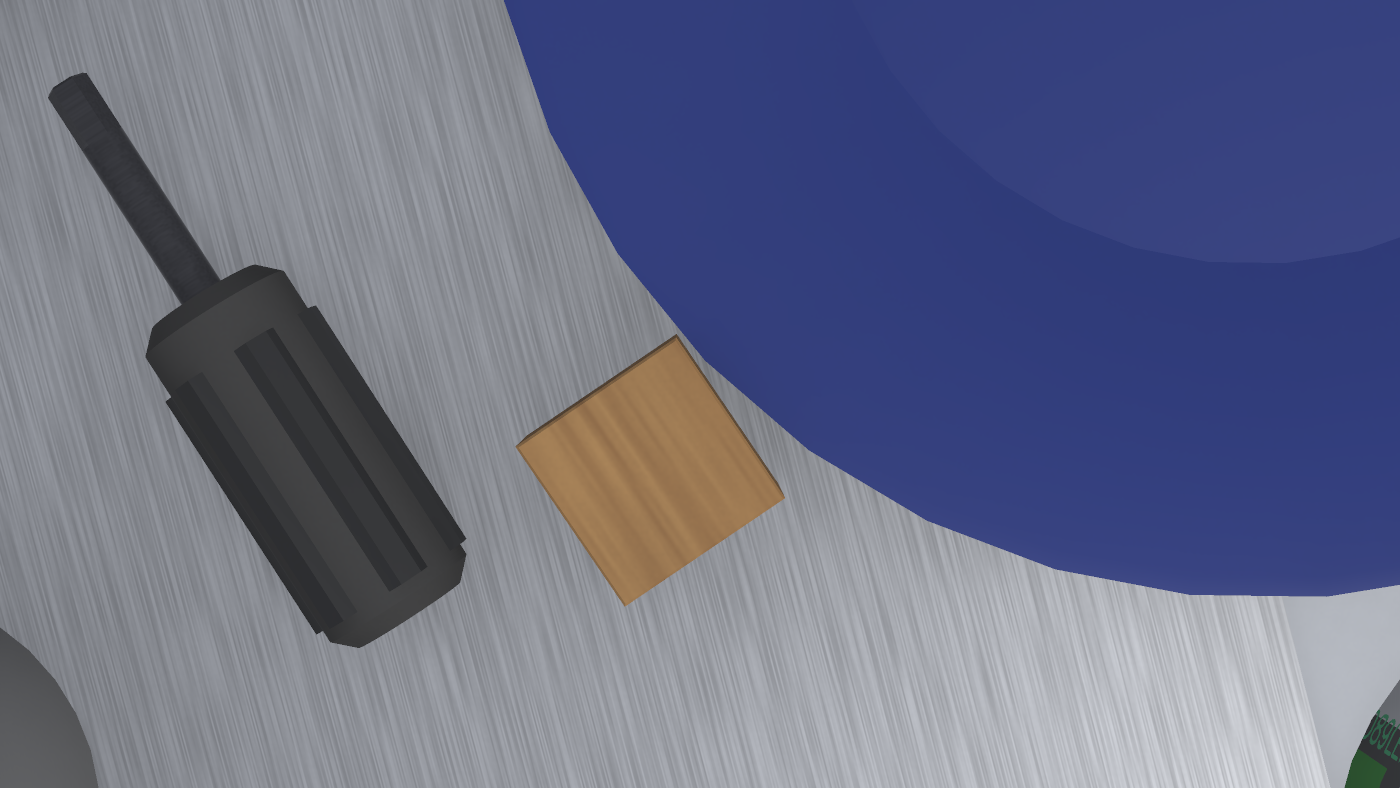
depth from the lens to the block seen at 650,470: 369 mm
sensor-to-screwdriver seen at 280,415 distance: 371 mm
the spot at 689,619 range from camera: 398 mm
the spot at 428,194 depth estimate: 395 mm
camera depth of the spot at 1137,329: 389 mm
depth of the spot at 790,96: 386 mm
